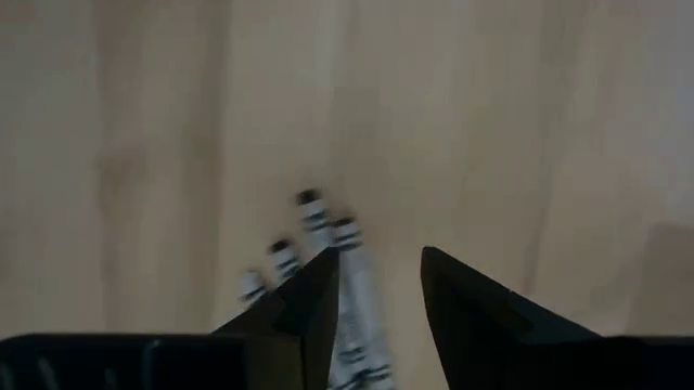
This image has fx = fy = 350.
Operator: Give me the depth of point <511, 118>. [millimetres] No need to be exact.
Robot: Roughly 137 millimeters from the viewpoint.
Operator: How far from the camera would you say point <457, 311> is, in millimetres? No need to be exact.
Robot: Close to 79 millimeters.
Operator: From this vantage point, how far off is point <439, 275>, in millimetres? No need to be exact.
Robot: The depth is 88 millimeters.
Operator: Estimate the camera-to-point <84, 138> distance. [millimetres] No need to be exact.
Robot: About 138 millimeters.
